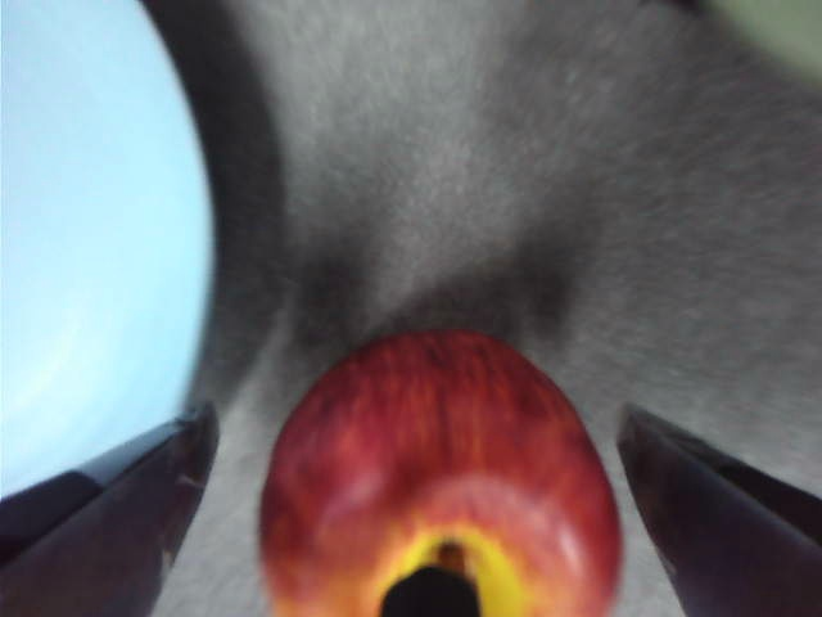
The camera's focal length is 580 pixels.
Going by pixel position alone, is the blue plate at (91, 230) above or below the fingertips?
The blue plate at (91, 230) appears above the fingertips in the photo.
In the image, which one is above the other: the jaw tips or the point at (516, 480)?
The jaw tips appear above the point at (516, 480) in the image.
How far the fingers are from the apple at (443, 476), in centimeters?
4.2 cm from the fingertips.
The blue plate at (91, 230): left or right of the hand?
Left, no doubt.
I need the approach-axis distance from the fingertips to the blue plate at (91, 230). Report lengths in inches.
I'd say 1.1 in.
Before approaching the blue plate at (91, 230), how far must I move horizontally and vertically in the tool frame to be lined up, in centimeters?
It's 8.3 cm left and 3.7 cm up.
